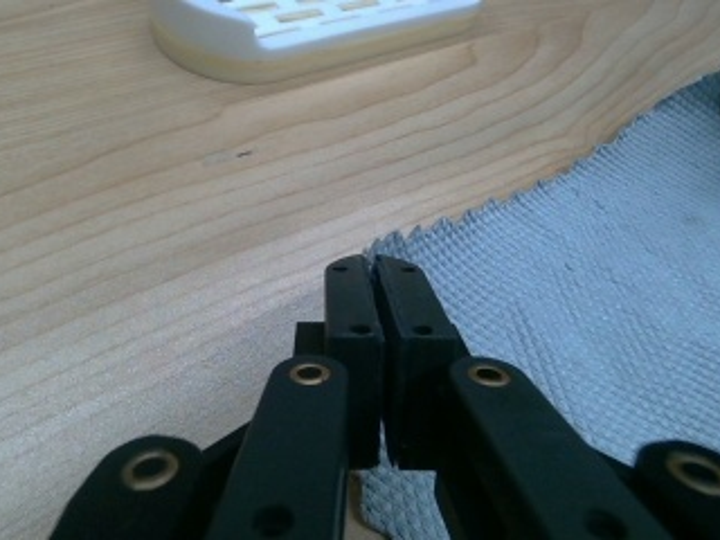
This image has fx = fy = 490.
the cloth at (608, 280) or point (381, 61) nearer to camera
cloth at (608, 280)
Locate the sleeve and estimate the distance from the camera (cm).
sleeve not visible
